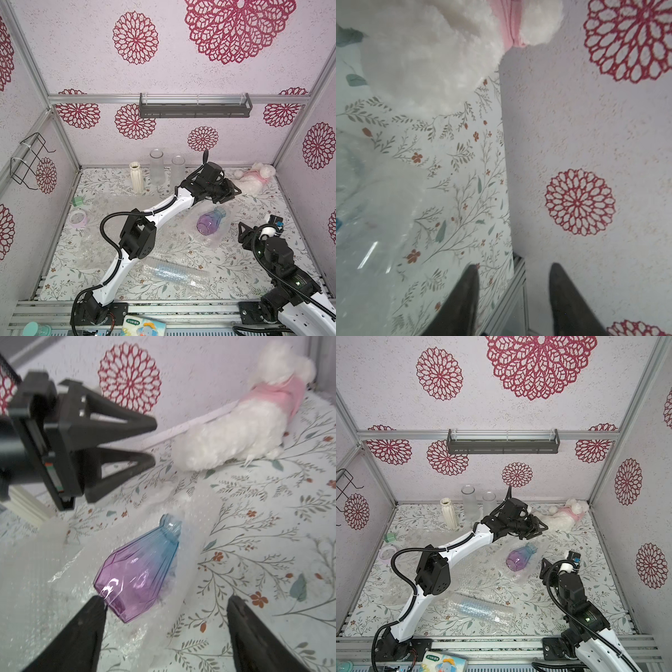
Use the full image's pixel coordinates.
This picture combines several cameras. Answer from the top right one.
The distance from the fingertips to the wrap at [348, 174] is 7.6 in.
